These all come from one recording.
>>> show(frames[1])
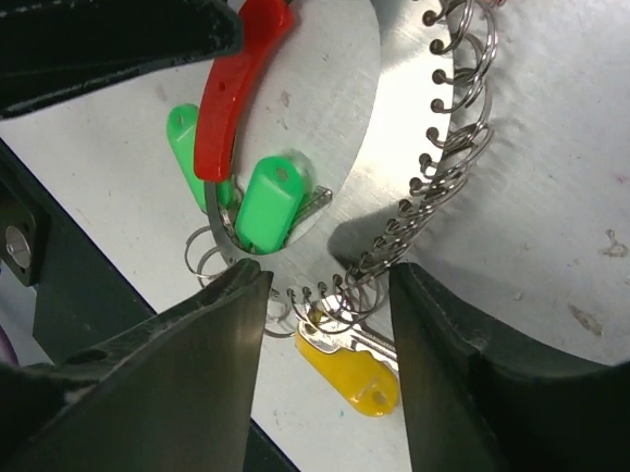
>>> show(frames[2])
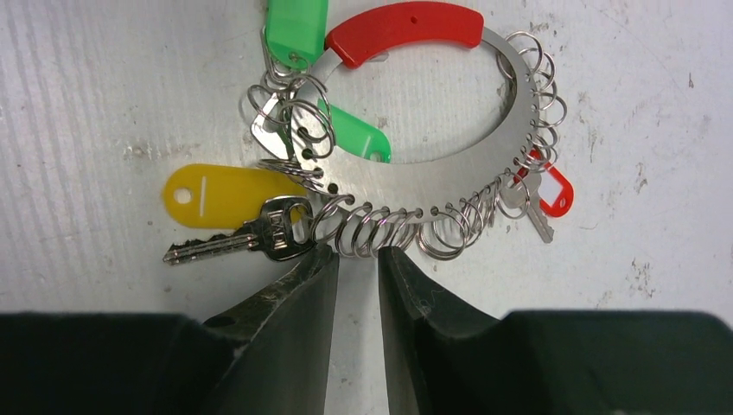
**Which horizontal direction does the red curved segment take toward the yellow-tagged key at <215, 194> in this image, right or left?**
Left.

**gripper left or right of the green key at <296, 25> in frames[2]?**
Right.

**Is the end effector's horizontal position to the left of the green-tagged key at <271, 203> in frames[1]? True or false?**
False.

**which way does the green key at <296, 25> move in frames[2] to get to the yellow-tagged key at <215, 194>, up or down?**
Down.

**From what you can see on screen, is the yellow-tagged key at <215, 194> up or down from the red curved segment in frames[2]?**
Down.

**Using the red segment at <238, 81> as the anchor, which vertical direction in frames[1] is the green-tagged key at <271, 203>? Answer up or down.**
Down.

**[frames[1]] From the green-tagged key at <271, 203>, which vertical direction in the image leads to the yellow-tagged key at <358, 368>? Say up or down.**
Down.

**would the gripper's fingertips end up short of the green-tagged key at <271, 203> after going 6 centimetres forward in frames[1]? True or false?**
False.

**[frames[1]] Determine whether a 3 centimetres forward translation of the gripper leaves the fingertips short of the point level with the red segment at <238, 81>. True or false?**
True.

